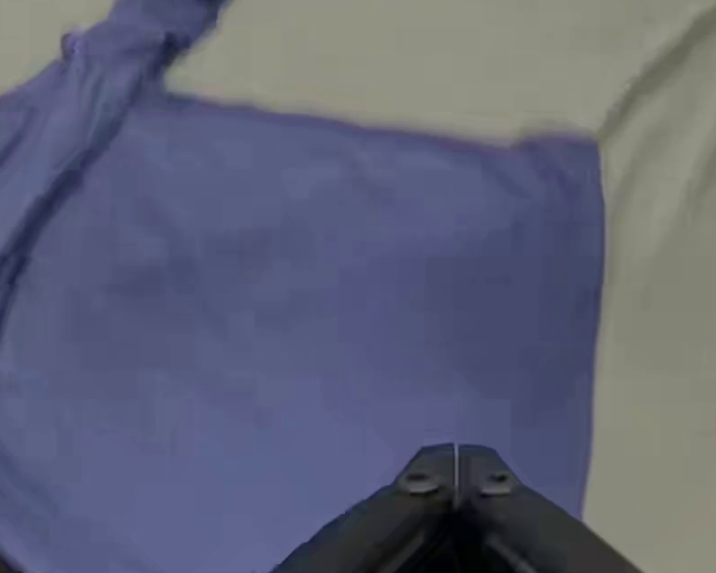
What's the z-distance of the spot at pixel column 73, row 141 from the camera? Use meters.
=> 0.395 meters.
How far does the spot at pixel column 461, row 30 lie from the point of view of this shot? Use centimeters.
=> 40.3 centimeters.
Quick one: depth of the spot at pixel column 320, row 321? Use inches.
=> 11.7 inches.
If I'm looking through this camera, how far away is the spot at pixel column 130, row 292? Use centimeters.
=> 32.3 centimeters.
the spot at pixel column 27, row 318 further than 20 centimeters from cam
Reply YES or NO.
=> YES.
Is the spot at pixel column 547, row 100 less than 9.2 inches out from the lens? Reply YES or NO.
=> NO.
